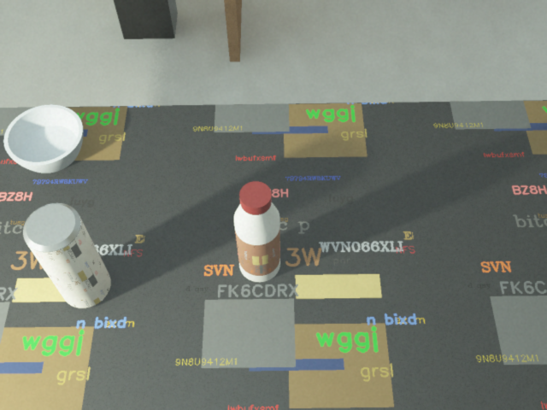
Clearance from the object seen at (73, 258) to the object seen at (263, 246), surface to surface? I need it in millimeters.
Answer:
roughly 142 millimetres
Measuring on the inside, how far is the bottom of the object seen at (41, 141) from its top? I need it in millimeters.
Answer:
roughly 26 millimetres
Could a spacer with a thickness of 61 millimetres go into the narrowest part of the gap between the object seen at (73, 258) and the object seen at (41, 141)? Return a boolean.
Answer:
true
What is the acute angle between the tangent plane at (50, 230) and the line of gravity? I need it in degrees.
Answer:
roughly 90 deg
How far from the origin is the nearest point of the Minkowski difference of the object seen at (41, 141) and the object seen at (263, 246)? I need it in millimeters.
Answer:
roughly 241 millimetres
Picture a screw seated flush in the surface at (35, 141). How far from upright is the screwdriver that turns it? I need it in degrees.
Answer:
roughly 0 deg
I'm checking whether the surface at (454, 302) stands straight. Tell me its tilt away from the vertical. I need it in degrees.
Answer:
roughly 90 deg
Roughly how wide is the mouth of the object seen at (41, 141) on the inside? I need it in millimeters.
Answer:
roughly 85 millimetres
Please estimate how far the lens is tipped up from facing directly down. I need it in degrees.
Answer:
roughly 33 deg
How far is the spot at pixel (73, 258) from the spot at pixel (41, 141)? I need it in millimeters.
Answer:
roughly 264 millimetres
